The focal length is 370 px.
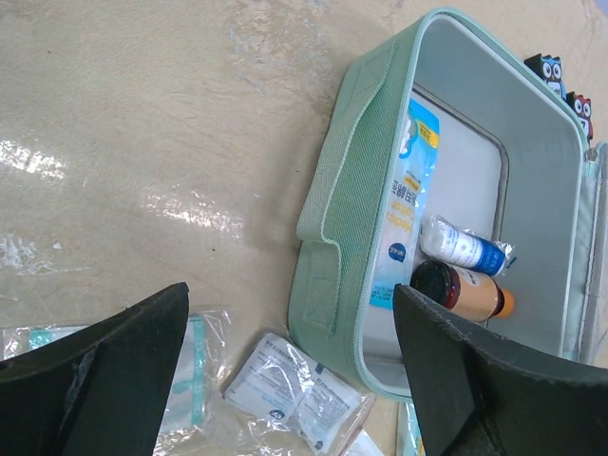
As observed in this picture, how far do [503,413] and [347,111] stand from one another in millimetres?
219

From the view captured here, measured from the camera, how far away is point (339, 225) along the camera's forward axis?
224mm

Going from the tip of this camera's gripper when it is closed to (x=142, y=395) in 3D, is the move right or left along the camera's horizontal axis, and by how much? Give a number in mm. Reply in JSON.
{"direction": "left", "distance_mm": 40}

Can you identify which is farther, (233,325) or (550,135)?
(550,135)

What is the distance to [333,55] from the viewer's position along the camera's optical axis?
29.5 centimetres

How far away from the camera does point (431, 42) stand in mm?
264

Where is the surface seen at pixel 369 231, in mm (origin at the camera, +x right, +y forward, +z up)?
(33, 209, 0)

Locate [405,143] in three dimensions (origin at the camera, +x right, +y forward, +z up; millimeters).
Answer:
(76, 296, 70)

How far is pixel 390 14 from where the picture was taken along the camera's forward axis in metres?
0.328

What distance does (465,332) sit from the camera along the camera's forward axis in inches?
3.66

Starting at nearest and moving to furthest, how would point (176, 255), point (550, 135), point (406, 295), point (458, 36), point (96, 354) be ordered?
1. point (96, 354)
2. point (406, 295)
3. point (176, 255)
4. point (458, 36)
5. point (550, 135)

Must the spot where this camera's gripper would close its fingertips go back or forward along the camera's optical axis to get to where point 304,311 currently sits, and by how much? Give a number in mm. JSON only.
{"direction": "forward", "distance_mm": 95}

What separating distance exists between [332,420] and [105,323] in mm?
219

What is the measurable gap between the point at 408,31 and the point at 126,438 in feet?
0.843

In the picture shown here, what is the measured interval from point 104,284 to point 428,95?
0.296 metres

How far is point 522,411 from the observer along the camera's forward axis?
0.199 ft

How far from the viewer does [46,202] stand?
0.196 m

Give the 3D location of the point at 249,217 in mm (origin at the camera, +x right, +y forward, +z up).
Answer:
(-42, 254, 10)

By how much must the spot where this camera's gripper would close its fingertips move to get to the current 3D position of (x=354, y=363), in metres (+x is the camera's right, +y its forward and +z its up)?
(0.032, 0.050, -0.046)

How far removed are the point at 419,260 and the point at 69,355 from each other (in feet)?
0.938

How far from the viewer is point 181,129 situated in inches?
9.19

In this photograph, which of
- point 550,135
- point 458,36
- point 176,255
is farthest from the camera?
point 550,135

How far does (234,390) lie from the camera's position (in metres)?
0.238

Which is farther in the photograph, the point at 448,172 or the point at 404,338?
the point at 448,172

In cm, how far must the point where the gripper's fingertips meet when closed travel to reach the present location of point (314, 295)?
8.9

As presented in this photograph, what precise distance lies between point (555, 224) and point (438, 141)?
0.132 m
